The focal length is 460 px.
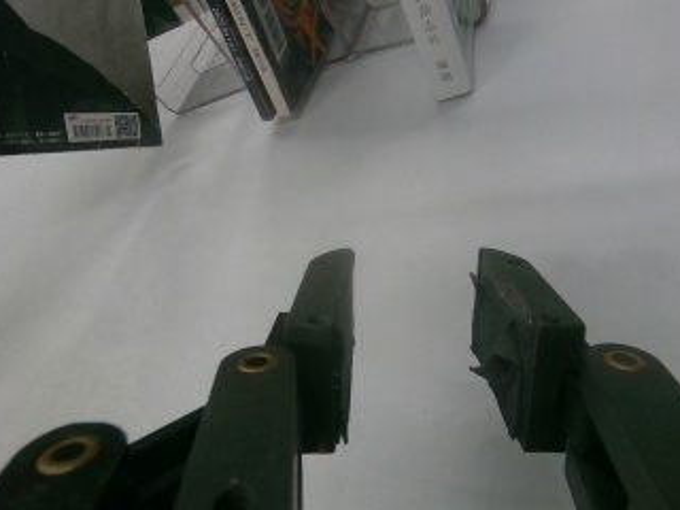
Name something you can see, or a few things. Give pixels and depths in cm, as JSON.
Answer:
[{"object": "books", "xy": [285, 41], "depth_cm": 24.5}, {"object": "magazine", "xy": [41, 81], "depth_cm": 26.8}, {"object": "stand", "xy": [200, 73], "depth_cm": 37.7}]

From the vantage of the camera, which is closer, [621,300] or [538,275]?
[538,275]

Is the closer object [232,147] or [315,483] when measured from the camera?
[315,483]

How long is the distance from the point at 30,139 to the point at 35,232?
118 mm

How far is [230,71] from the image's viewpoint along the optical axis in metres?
0.345

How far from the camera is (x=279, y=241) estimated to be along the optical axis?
0.217 m

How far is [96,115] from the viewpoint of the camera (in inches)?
11.23

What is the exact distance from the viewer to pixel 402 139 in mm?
214

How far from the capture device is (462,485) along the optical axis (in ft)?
0.408

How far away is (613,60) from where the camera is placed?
177 millimetres

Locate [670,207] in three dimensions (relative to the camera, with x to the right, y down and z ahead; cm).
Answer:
(10.3, -1.5, 13.5)

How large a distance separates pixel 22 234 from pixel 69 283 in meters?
0.118

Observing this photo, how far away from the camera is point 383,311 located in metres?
0.168

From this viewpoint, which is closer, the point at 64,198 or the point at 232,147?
the point at 232,147

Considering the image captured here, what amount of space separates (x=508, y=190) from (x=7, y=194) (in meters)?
0.455

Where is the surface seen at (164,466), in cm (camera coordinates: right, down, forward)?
(-2.4, 2.9, 6.5)

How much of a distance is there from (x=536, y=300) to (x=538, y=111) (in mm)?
133

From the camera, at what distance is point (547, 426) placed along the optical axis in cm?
7.3
